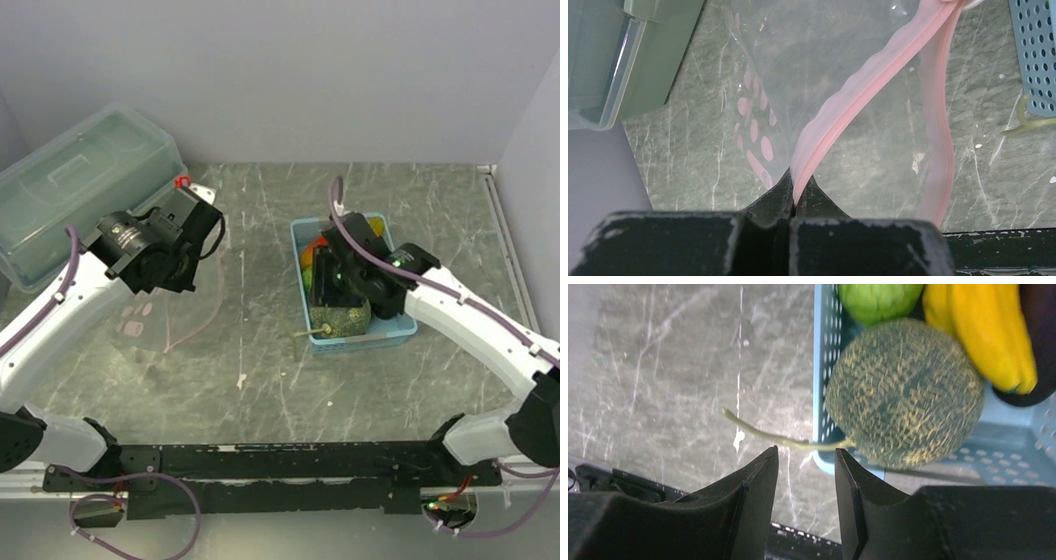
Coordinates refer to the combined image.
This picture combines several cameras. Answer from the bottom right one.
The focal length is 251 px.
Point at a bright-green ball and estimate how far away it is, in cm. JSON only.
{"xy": [879, 298], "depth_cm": 18.9}
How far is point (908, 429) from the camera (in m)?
0.16
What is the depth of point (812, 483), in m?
0.34
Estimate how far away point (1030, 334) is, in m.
0.19
